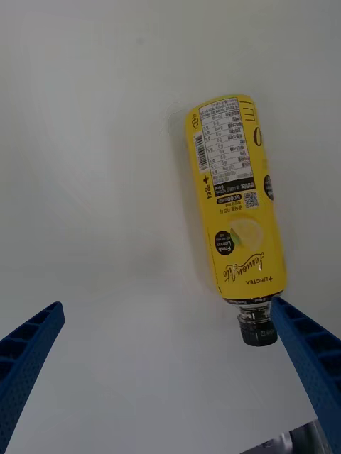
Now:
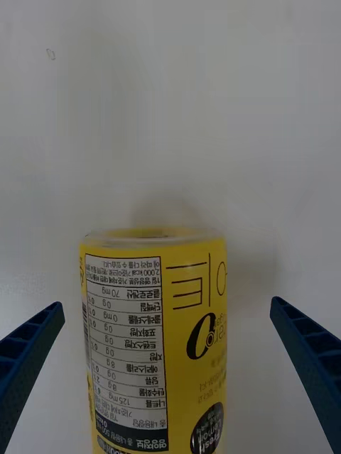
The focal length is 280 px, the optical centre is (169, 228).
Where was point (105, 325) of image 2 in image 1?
[216, 133]
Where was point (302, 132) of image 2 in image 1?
[270, 72]
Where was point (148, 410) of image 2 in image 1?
[243, 168]
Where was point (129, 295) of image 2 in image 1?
[226, 115]
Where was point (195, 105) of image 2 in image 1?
[216, 63]
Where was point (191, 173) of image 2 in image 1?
[221, 96]
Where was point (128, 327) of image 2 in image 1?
[228, 129]
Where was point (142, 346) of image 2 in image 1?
[236, 137]
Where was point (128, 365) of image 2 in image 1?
[231, 148]
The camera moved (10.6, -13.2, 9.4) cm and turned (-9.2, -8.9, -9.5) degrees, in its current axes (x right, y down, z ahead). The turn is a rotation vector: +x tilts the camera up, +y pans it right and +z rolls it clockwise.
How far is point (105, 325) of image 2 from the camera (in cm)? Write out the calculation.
In image 1: (216, 133)
Lens distortion: small
Without the rotation = (216, 133) rotated by (9.2, 8.9, 9.5) degrees = (289, 88)
Disparity in y = 88 − 325 = -237 px
Pixels from centre = 88 − 228 = -140 px
Depth = (focal length × move down − pixels from centre × move ahead) ÷ disparity = (280 × (-13.2) − (-140) × 9.4) ÷ (-237) = (-3696 − (-1316)) ÷ (-237) = -2380 ÷ (-237) = 10.0 cm
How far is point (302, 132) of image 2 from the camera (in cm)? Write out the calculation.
In image 1: (270, 72)
Lens distortion: small
Without the rotation = (270, 72) rotated by (9.2, 8.9, 9.5) degrees = (372, 17)
Disparity in y = 17 − 132 = -115 px
Pixels from centre = 17 − 228 = -211 px
Depth = (focal length × move down − pixels from centre × move ahead) ÷ disparity = (280 × (-13.2) − (-211) × 9.4) ÷ (-115) = (-3696 − (-1983.4)) ÷ (-115) = -1712.6 ÷ (-115) = 14.9 cm
